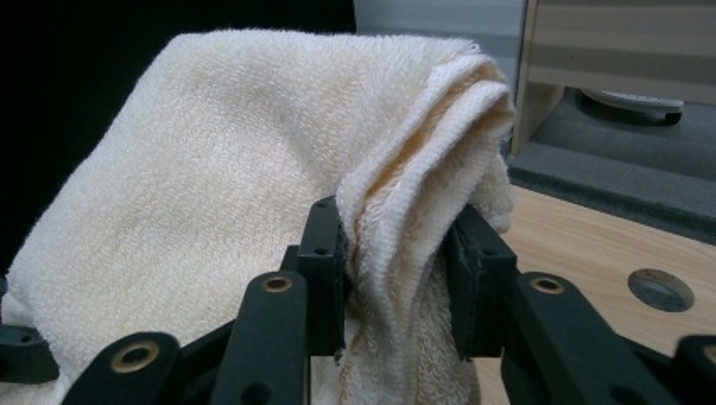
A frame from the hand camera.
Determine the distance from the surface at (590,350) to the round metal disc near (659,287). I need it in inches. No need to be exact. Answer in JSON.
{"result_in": 15}

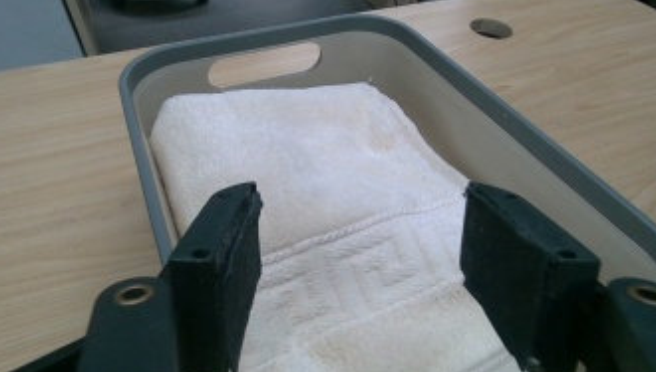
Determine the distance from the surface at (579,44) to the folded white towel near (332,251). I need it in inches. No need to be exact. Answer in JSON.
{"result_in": 18}

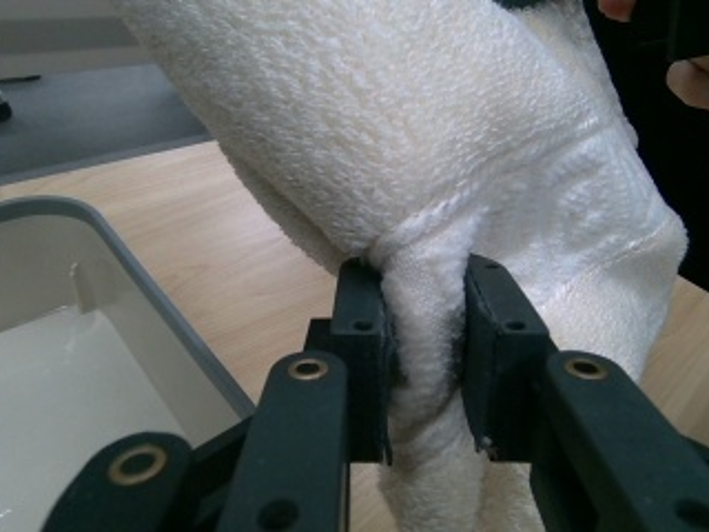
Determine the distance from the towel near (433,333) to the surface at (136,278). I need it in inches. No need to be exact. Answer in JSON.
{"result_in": 9}

